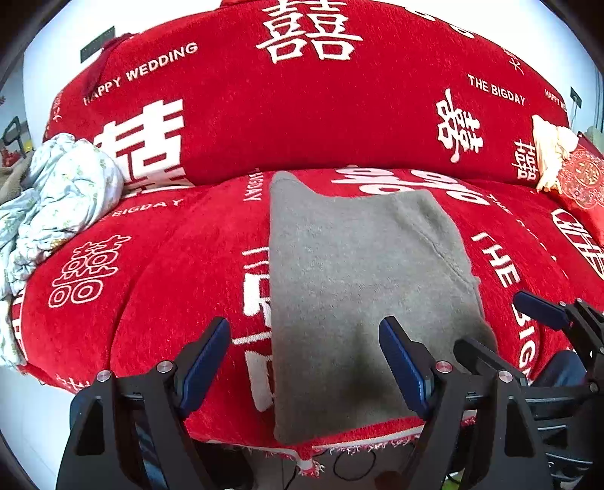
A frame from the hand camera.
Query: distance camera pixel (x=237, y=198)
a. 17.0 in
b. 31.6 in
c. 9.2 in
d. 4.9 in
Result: a
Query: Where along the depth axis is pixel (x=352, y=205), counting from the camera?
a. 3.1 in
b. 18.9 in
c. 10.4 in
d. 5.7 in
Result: c
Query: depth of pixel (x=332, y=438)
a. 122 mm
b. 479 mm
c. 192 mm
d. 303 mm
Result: c
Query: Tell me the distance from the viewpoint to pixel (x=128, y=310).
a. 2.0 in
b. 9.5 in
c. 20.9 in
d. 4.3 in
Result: b
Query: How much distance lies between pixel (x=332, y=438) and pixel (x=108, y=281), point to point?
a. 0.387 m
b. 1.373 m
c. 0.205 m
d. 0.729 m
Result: a
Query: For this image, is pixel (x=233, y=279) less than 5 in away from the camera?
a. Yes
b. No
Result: b
